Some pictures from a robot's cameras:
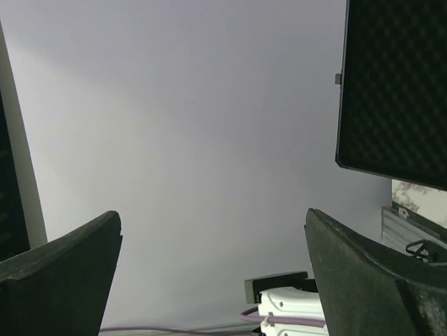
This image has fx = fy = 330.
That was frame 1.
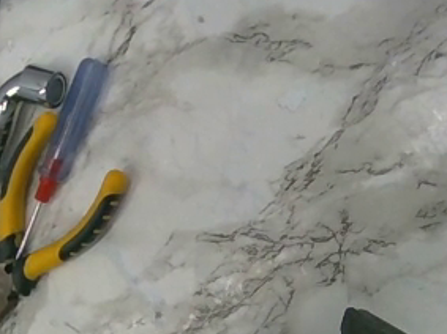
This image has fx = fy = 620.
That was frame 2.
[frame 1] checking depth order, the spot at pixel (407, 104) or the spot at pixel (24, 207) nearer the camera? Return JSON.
{"estimate": "spot at pixel (407, 104)"}
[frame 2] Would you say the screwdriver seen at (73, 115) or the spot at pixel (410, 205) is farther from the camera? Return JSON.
{"estimate": "screwdriver seen at (73, 115)"}
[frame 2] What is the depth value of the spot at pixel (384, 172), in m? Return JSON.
{"estimate_m": 0.300}
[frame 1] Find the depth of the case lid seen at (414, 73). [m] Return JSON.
{"estimate_m": 0.508}
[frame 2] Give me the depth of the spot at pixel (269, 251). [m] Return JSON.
{"estimate_m": 0.316}
